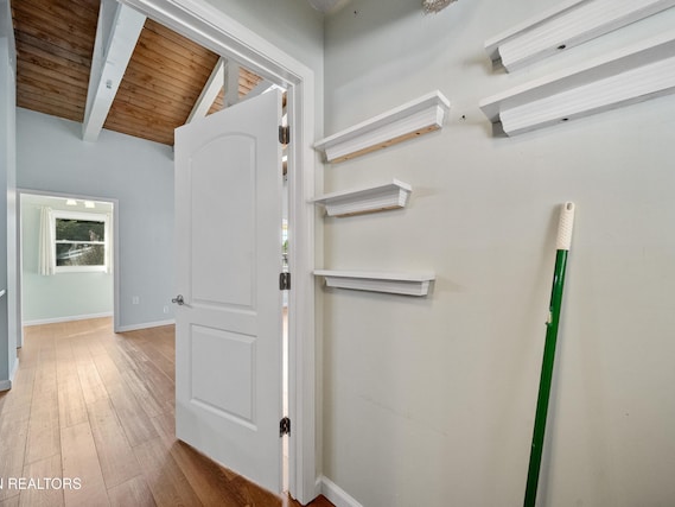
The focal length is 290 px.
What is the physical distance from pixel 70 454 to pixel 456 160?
261 cm

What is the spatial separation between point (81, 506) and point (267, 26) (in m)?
2.32

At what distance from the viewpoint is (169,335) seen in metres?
4.31

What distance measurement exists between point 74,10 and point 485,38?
391cm

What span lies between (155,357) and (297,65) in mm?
3457

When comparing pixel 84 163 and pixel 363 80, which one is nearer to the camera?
pixel 363 80

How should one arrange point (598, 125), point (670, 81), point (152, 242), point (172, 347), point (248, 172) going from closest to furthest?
1. point (670, 81)
2. point (598, 125)
3. point (248, 172)
4. point (172, 347)
5. point (152, 242)

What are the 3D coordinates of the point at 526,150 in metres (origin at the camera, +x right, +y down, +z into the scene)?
(0.56, -0.30, 0.82)

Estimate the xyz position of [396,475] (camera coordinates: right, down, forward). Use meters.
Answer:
(0.24, 0.90, 1.16)

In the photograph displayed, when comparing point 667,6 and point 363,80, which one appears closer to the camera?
point 667,6

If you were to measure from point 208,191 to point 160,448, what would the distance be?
1580 mm

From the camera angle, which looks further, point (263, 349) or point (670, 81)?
point (263, 349)

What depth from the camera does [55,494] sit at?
1509mm

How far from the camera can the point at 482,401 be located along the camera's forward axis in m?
0.91

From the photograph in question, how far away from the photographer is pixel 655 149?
0.63 m

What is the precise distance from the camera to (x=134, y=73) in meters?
3.66

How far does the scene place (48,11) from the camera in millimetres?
2874

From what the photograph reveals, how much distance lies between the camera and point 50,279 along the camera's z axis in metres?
5.29

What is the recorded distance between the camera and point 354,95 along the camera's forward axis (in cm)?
130

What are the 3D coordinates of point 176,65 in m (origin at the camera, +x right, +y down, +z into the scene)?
(-1.95, -2.29, 3.66)

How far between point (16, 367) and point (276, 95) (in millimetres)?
3869

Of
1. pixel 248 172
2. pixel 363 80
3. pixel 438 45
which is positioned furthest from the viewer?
pixel 248 172

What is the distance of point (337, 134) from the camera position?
121 cm
